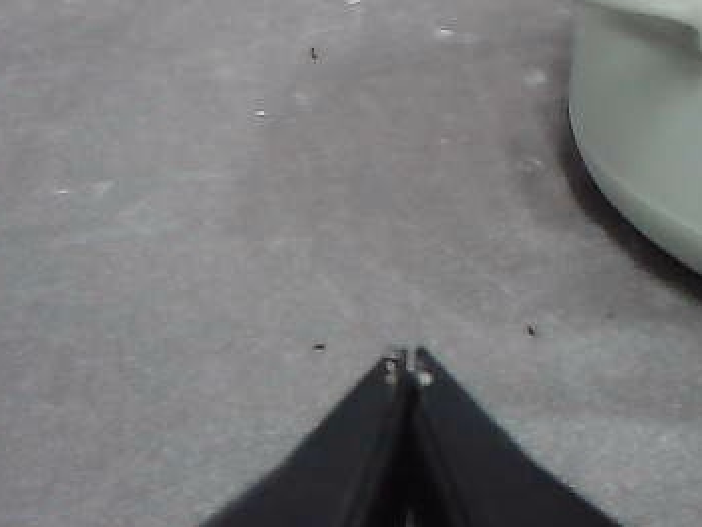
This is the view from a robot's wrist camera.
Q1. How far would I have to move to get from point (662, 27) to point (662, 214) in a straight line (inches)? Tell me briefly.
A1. Between point (662, 27) and point (662, 214), the distance is 2.6 inches.

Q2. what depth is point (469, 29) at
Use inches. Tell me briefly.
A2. Point (469, 29) has a depth from the camera of 20.3 inches.

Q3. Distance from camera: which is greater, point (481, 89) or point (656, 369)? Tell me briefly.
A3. Checking point (481, 89) against point (656, 369), the farther from the camera turns out to be point (481, 89).

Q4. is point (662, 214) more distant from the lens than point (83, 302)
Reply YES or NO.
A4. NO

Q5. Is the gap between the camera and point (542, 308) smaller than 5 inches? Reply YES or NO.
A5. NO

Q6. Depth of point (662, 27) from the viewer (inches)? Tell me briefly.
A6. In camera coordinates, point (662, 27) has a depth of 10.3 inches.

